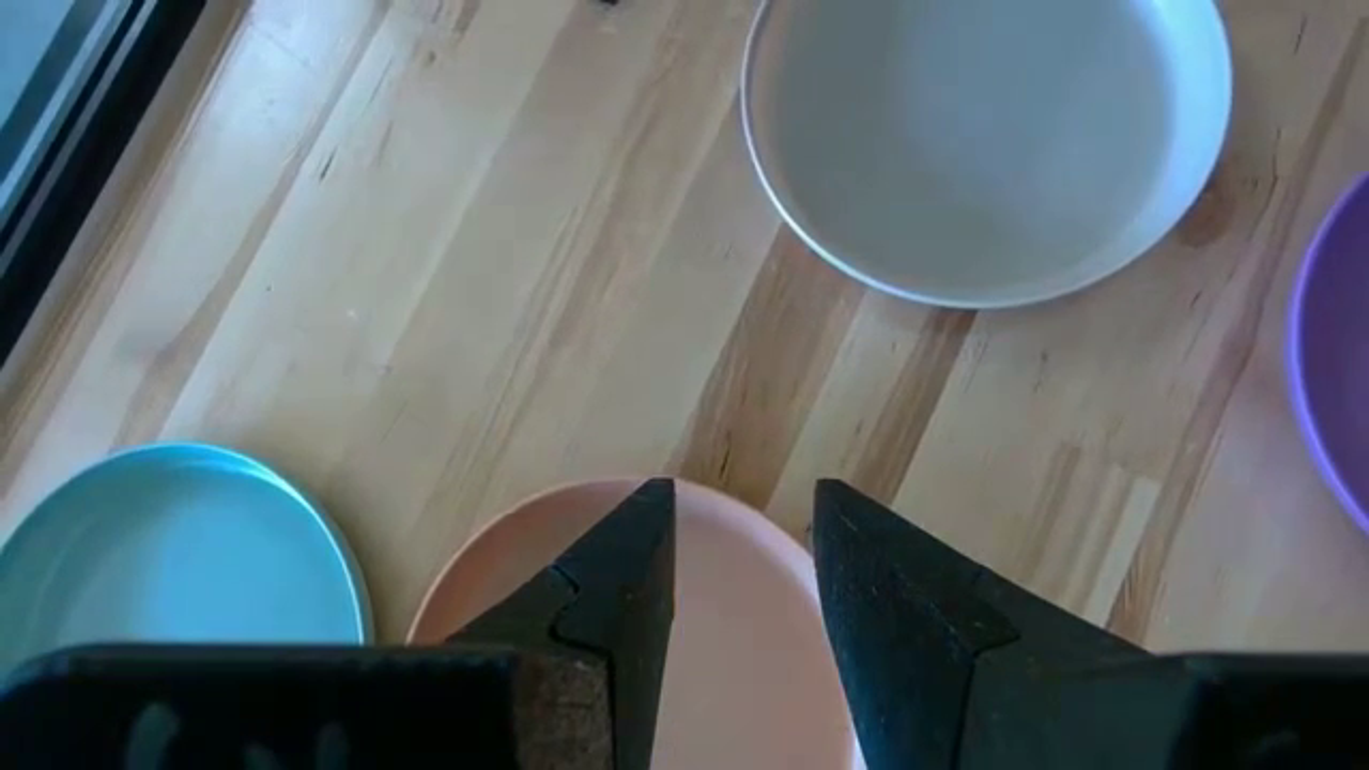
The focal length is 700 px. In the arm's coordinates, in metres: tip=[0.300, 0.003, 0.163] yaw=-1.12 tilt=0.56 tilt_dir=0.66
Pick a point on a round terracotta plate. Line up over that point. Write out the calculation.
Round terracotta plate: pixel (754, 704)
Going straight down, the gripper lands at: (772, 521)
Error right in the picture ≈ -0.009 m
Error up in the picture ≈ -0.070 m
Picture right, in the arm's axes = (cos(yaw), sin(yaw)) = (cos(-1.12), sin(-1.12)) = (0.436, -0.900)
Picture up, in the arm's axes = (-sin(yaw), cos(yaw)) = (0.900, 0.436)
Move = error right · picture right + error up · picture up = -0.009 · (0.436, -0.900) + (-0.070) · (0.900, 0.436) = (-0.067, -0.022) m
Goal = tip + move = (0.300, 0.003) + (-0.067, -0.022) = (0.233, -0.019) m
Length of the move = √((-0.067)² + (-0.022)²) = 0.071 m
Lined up before the move (within 0.02 m)? 0.071 ≥ 0.02, so no
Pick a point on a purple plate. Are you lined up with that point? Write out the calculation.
Purple plate: pixel (1329, 339)
Going straight down, the gripper lands at: (772, 521)
Error right in the picture ≈ 0.205 m
Error up in the picture ≈ 0.064 m
Picture right, in the arm's axes = (cos(yaw), sin(yaw)) = (cos(-1.12), sin(-1.12)) = (0.436, -0.900)
Picture up, in the arm's axes = (-sin(yaw), cos(yaw)) = (0.900, 0.436)
Move = error right · picture right + error up · picture up = 0.205 · (0.436, -0.900) + 0.064 · (0.900, 0.436) = (0.147, -0.157) m
Goal = tip + move = (0.300, 0.003) + (0.147, -0.157) = (0.447, -0.154) m
Length of the move = √(0.147² + (-0.157)²) = 0.215 m
Lined up (within 0.02 m)? 0.215 ≥ 0.02, so no
